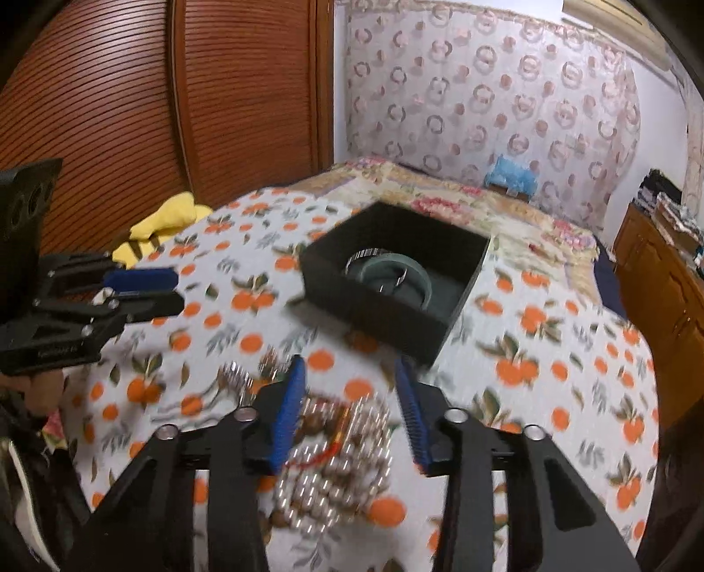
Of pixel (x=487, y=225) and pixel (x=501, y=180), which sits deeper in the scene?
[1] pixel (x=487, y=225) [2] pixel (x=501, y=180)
[2] pixel (x=501, y=180)
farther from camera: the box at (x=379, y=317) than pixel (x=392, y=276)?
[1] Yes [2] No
[2] No
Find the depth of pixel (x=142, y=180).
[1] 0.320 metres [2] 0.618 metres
[2] 0.618 metres
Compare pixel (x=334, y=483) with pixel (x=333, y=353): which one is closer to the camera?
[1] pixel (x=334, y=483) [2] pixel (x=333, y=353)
[1] pixel (x=334, y=483)
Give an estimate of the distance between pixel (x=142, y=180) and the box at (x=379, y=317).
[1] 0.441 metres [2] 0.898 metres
[2] 0.898 metres
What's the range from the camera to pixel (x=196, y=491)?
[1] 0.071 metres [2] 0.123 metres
[2] 0.123 metres
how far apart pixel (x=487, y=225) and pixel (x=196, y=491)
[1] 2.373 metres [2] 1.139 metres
[2] 1.139 metres
